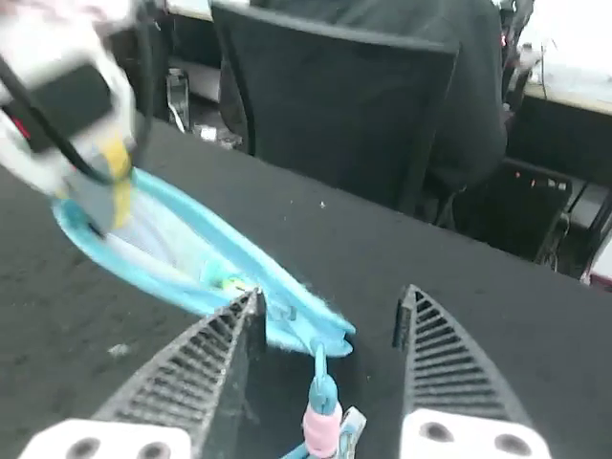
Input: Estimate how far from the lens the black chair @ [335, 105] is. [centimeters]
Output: around 68.5 cm
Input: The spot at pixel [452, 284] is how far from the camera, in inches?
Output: around 15.9 in
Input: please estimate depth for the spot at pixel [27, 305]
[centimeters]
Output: around 32.4 cm
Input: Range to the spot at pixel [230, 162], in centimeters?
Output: around 55.6 cm
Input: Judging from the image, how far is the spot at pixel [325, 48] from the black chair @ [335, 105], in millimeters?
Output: around 89 mm
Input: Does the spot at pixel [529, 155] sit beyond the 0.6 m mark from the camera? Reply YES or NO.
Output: YES
